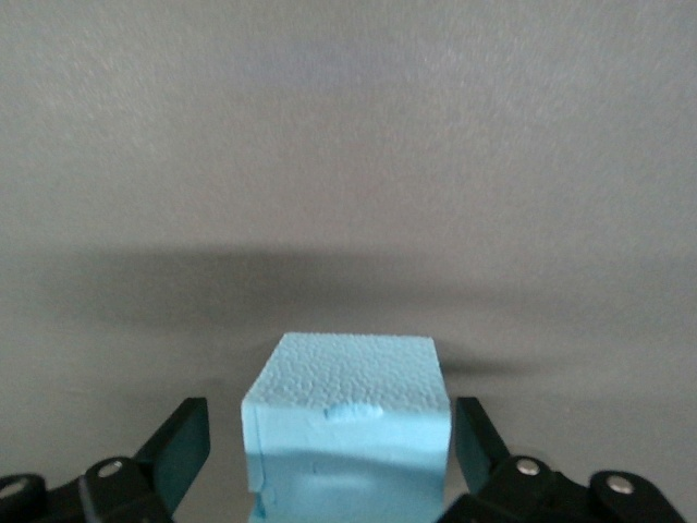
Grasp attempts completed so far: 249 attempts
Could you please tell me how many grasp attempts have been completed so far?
So far, 249 grasp attempts have been completed.

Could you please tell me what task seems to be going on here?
The gripper seems to be picking up or placing a foam-like block.

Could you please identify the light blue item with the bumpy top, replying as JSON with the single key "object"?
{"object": "foam-like block"}

What's the distance to the surface at (322, 222) from the camera position? Use mm. Leave out the unit.
162

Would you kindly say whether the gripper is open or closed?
The gripper is open, with its two fingers spread well apart.

